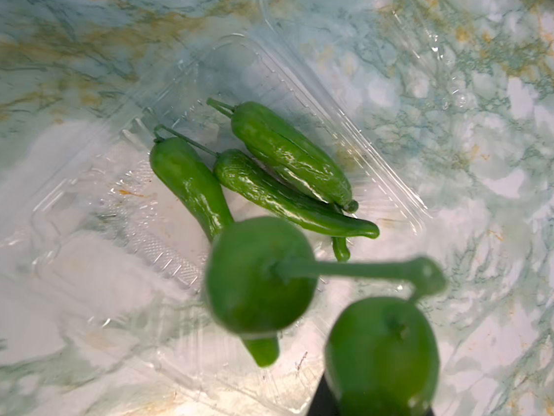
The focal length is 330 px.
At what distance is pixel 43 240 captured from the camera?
0.193 meters

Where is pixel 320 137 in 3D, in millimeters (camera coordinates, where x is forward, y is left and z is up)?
(229, -31, 47)

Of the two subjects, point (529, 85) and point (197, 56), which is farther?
point (529, 85)

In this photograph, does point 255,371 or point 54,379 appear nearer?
point 54,379

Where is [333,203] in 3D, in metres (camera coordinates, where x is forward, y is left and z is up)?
(0.220, -0.039, 0.003)

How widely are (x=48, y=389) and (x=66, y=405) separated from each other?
11 millimetres

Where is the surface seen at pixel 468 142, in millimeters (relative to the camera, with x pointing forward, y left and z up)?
(274, -176, 56)

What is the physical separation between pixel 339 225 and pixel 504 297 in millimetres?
227

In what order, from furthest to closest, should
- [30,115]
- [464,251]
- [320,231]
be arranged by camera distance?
[464,251], [320,231], [30,115]

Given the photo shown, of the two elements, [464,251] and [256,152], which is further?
[464,251]

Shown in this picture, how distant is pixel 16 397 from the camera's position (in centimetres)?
19.9

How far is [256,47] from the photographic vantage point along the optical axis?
0.210 metres

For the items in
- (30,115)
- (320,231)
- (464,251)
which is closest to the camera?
(30,115)

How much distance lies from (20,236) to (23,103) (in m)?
0.057

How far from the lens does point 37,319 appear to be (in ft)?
0.646

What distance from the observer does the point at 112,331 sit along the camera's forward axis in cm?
20.6

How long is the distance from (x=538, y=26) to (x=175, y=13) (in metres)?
0.361

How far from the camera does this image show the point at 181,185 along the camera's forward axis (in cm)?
19.4

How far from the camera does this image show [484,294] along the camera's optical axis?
29.8 cm

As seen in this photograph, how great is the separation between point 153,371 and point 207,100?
144mm

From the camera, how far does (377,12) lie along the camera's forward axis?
9.14 inches

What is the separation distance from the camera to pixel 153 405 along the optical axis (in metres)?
0.216

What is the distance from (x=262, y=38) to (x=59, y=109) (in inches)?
4.31
